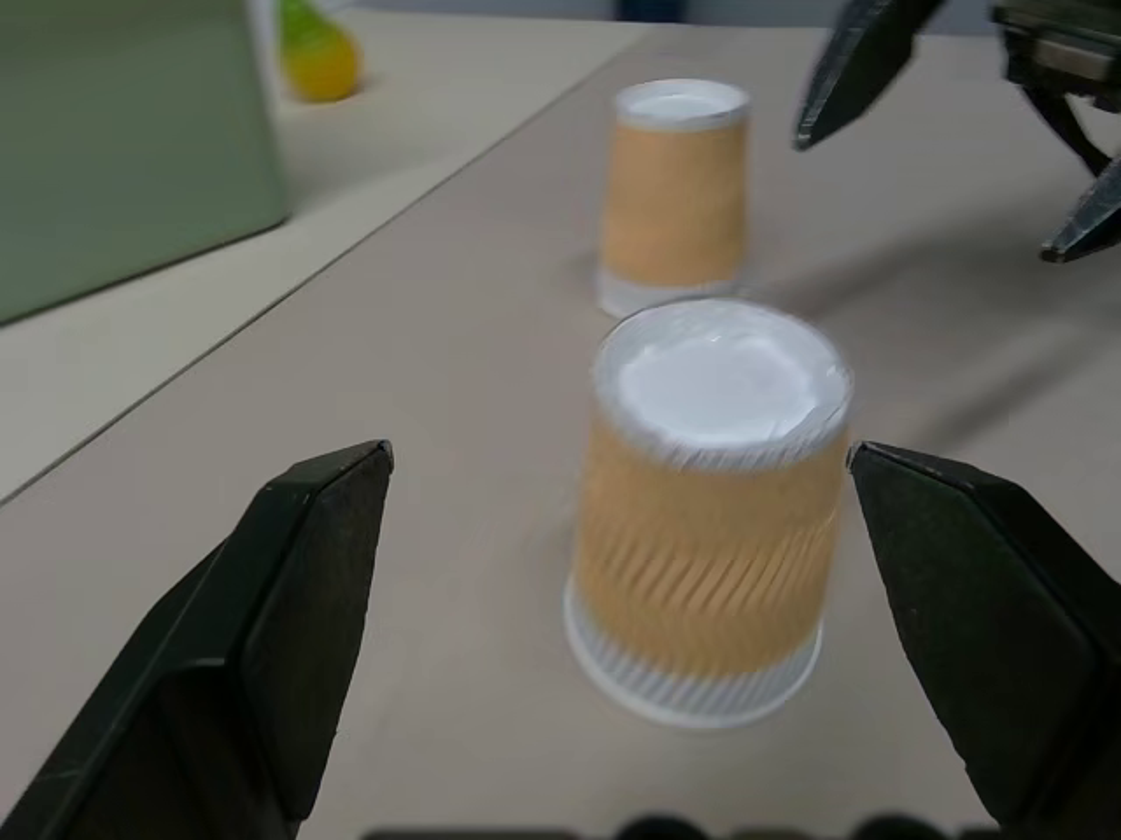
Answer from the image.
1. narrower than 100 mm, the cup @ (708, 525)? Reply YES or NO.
YES
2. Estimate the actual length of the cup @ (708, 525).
About 112 mm, I think.
